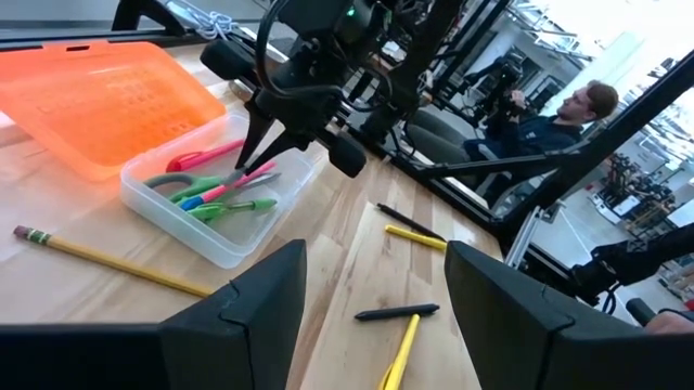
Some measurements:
Query: Along the camera's left-right direction, which way would the yellow pencil at [27, 233] have to move to get farther from the yellow pen at [401, 356]: left or right?
Result: left
Query: If this image were projected onto a thin screen and watched from in front of the screen, would the pink pen at [189, 160] appear to the right or left of the yellow pencil at [27, 233]?
Result: right
Query: Slicing the image top to bottom at a point between the yellow pen at [401, 356] and the pink pen at [189, 160], would the pink pen at [189, 160] be in the left or right half?
Result: left
